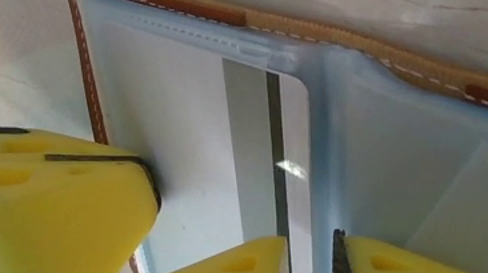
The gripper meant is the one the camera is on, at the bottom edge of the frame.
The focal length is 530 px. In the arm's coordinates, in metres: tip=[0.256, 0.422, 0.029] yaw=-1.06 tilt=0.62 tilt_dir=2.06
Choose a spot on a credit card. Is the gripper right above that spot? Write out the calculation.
Credit card: pixel (232, 131)
Where the gripper would land: (333, 240)
Error right in the picture ≈ -0.025 m
Error up in the picture ≈ 0.014 m
Picture right, in the arm's axes = (cos(yaw), sin(yaw)) = (cos(-1.06), sin(-1.06)) = (0.489, -0.872)
Picture up, in the arm's axes = (-sin(yaw), cos(yaw)) = (0.872, 0.489)
Move = error right * picture right + error up * picture up = -0.025 * (0.489, -0.872) + 0.014 * (0.872, 0.489) = (0.000, 0.029) m
New position = tip + move = (0.256, 0.422) + (0.000, 0.029) = (0.256, 0.451) m
Distance to move = sqrt(0.000^2 + 0.029^2) = 0.029 m
Lined up (within 0.02 m)? 0.029 >= 0.02, so no
